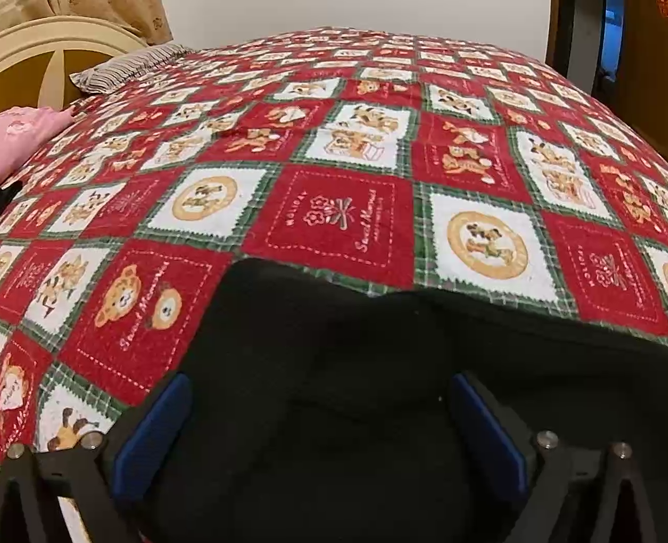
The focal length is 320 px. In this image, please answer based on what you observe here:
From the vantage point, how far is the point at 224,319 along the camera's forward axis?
0.409 feet

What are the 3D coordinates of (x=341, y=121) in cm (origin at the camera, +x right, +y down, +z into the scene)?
(0.9, -14.7, 28.6)

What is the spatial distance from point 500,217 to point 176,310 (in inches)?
7.99

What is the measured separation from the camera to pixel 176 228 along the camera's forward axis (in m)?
0.191

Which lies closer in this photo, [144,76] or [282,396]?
[282,396]

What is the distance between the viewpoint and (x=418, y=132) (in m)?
0.272

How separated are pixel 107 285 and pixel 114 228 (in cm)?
7.0

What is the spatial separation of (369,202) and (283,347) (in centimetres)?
11.8

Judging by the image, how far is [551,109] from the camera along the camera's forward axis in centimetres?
35.1

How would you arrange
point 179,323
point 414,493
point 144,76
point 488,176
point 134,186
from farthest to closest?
1. point 144,76
2. point 134,186
3. point 488,176
4. point 179,323
5. point 414,493

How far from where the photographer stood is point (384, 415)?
0.336 feet

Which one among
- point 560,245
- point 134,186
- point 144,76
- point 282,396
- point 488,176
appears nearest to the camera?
point 282,396

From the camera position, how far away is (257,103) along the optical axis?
35.4 cm

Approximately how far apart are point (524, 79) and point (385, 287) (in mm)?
638

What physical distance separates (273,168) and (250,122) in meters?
0.122

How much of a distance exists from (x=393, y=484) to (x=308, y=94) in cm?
39.8

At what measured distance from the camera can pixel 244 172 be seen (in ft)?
0.760

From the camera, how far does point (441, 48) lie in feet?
2.273

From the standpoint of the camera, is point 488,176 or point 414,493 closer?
point 414,493

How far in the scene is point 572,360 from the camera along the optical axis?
103 millimetres

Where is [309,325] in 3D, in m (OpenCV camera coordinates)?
(-0.009, 0.021, 0.119)

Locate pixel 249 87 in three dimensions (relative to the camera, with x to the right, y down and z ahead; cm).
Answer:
(-13.3, -29.9, 43.5)

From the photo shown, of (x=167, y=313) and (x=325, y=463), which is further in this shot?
(x=167, y=313)
